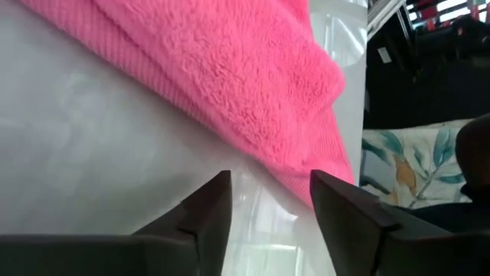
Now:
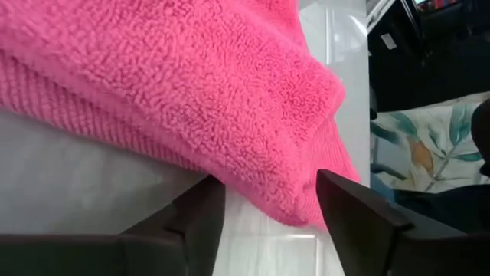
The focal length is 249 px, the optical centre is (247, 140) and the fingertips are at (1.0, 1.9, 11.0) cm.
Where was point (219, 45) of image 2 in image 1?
[239, 14]
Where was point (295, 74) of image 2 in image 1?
[302, 58]
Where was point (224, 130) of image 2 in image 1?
[231, 89]
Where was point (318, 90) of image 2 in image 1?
[321, 75]
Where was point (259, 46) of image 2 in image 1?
[274, 25]
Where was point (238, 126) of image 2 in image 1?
[244, 89]
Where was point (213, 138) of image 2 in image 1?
[221, 92]
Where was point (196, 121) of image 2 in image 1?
[209, 73]
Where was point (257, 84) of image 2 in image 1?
[268, 59]
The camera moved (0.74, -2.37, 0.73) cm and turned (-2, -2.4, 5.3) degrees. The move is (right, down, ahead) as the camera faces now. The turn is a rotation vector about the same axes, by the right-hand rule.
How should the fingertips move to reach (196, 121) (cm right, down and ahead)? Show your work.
Same point in image 1: (209, 73)
Lens distortion: small
Corrected for the turn = (209, 73) rotated by (2, 2.4, -5.3) degrees = (213, 67)
Parallax in y = 67 - 121 = -54 px
Pixels from centre = 67 - 140 = -73 px
Depth = (focal length * move down - pixels from centre * move ahead) / parallax = (249 * (-2.37) - (-73) * 0.73) / (-54) = (-590.13 - (-53.29)) / (-54) = -536.84 / (-54) = 9.9 cm
Right of the camera = (x - centre x) * depth / focal length = (196 - 247) * 9.9 / 249 = -2.0 cm
Down from the camera = (y - centre y) * depth / focal length = (121 - 140) * 9.9 / 249 = -0.8 cm
Offset = (right, down, depth) - fingertips = (-2.0, -0.8, 9.9) - (1.0, 1.9, 11.0) = (-3.0, -2.7, -1.1) cm
If I closed now, would that point be between the fingertips? no
